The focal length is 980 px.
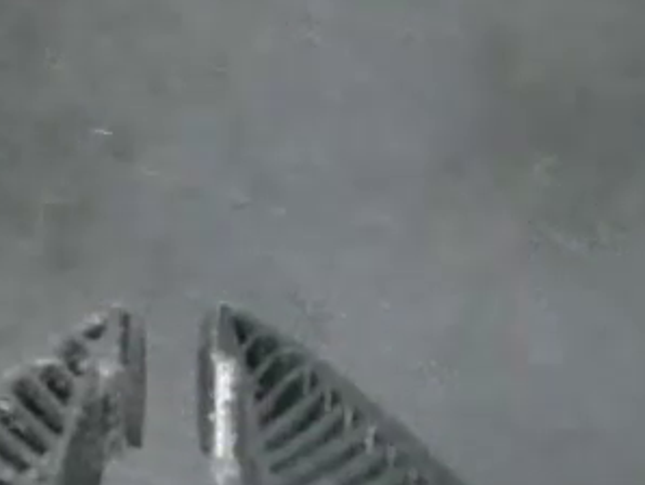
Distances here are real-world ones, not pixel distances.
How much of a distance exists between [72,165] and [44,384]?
102 millimetres

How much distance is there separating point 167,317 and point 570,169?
0.09 metres

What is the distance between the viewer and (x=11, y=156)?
8.02 inches

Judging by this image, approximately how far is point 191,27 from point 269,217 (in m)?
0.04

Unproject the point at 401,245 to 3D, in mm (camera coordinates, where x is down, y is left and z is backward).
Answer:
(1, -17, -222)

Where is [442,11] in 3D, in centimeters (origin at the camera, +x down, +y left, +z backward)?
(-4.8, -2.5, -20.9)

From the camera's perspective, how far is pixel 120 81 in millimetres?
203

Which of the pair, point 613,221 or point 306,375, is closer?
point 306,375

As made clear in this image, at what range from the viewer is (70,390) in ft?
0.37

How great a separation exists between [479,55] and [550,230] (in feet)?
0.14

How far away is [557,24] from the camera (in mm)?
213

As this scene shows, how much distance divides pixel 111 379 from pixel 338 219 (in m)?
0.11

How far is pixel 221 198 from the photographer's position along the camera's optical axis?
8.38 inches

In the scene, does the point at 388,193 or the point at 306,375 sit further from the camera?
the point at 388,193

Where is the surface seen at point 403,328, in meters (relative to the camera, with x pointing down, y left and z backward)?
(0.019, -0.018, -0.227)

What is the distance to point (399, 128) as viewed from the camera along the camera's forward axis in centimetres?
21.4

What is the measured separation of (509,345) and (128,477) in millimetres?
93

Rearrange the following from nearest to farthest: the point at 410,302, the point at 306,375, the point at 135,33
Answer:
the point at 306,375, the point at 135,33, the point at 410,302

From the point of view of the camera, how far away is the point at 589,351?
0.771 ft

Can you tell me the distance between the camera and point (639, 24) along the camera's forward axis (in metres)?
0.21

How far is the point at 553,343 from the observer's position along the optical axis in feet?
0.77

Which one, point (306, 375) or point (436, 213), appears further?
point (436, 213)

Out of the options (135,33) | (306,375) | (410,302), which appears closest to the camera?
(306,375)
